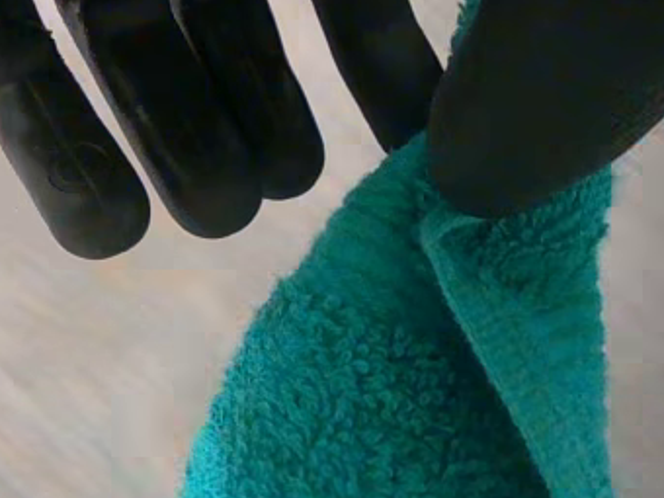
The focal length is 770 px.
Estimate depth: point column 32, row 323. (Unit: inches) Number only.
24.5

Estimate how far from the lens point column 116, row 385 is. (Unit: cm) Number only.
60.4

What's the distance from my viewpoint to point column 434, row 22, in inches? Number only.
28.3

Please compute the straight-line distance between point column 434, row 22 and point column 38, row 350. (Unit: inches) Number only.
18.1

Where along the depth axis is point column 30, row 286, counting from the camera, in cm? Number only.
62.8

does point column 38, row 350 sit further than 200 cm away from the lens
No

